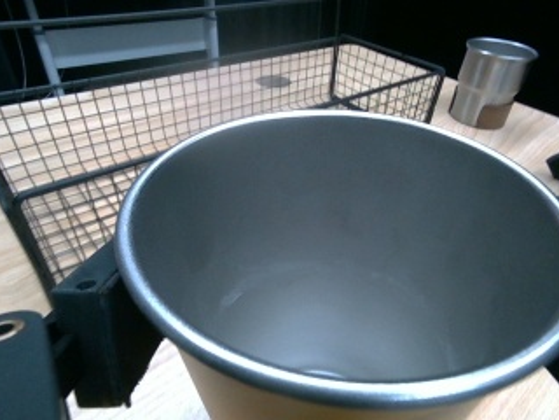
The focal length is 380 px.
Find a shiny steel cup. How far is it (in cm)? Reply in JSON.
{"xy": [496, 62], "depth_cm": 40.4}
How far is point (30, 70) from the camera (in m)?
1.710
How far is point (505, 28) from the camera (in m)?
1.104
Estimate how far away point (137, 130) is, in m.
0.391
